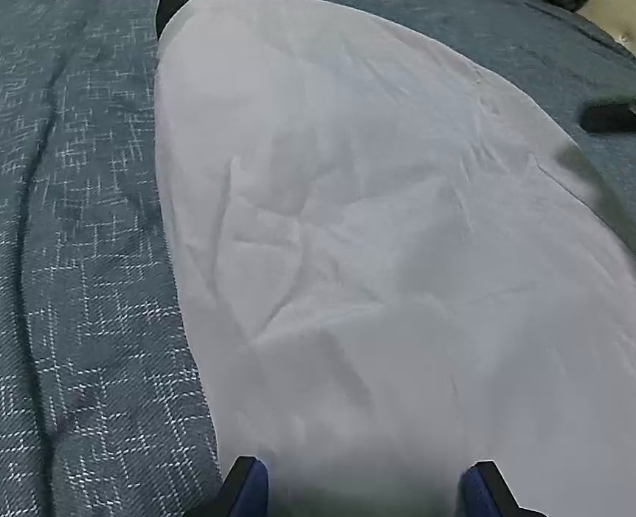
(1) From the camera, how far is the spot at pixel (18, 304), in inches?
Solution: Around 6 in.
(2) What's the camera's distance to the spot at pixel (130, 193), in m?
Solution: It's roughly 0.19 m from the lens.
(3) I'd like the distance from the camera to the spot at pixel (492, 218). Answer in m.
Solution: Estimated at 0.17 m.
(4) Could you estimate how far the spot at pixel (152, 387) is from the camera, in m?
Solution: Approximately 0.14 m.
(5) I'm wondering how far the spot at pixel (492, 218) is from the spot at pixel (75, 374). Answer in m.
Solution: Approximately 0.17 m.
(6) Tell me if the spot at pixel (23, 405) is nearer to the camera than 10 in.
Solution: Yes
